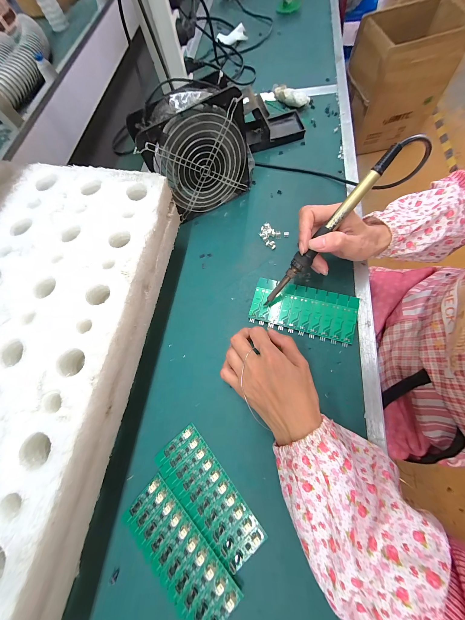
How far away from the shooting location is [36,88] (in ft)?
2.12

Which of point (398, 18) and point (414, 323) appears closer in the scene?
point (414, 323)

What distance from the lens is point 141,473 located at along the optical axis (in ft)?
0.85

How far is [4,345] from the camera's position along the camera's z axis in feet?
0.65

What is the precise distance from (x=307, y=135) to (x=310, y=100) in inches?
3.88

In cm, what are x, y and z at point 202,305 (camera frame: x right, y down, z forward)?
(-4.7, -0.6, 32.8)

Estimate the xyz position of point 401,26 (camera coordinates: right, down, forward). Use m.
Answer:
(0.897, -1.509, 1.115)

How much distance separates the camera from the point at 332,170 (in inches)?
14.88

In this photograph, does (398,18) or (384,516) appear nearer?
(384,516)

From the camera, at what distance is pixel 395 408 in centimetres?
36.9

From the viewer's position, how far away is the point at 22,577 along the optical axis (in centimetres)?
14.1

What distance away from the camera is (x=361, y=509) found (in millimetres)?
177

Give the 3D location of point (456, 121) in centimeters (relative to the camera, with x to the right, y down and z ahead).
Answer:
(149.9, -125.9, 139.9)

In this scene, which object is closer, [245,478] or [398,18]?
[245,478]

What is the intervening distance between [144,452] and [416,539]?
274 mm

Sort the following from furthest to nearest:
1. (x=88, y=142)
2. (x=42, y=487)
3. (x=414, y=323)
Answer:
(x=88, y=142) > (x=414, y=323) > (x=42, y=487)

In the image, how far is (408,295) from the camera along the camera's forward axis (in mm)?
374

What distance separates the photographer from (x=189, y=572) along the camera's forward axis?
21.7 centimetres

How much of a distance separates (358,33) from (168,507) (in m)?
2.13

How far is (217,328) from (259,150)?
37.1 centimetres

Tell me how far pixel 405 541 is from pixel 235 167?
46.7 centimetres

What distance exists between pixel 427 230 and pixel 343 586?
369 millimetres

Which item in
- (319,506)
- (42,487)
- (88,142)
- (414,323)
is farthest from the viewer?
(88,142)
